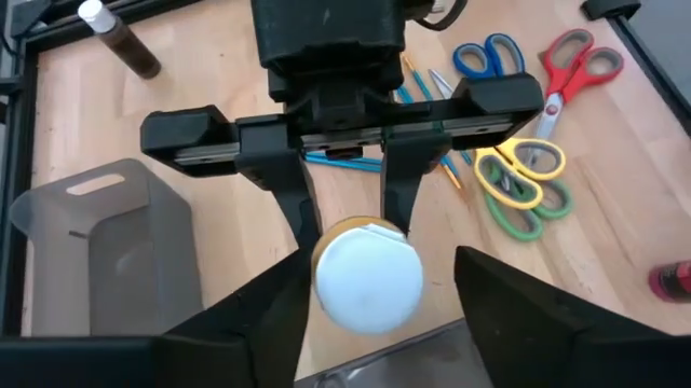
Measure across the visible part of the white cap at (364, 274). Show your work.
Physical size ≈ 2.8 cm
Opposite edges: (313, 274), (422, 274)
Apparent size = 422 − 313 = 109 px
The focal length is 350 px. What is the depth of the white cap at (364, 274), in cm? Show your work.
Distance from the camera = focal length × physical size / apparent size = 350 × 2.8 / 109 = 9.0 cm
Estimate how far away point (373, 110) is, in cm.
16.3
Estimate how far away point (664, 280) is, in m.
0.293
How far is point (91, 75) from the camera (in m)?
0.474
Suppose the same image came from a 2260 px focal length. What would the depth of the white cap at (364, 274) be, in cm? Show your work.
Distance from the camera = focal length × physical size / apparent size = 2260 × 2.8 / 109 = 58.1 cm
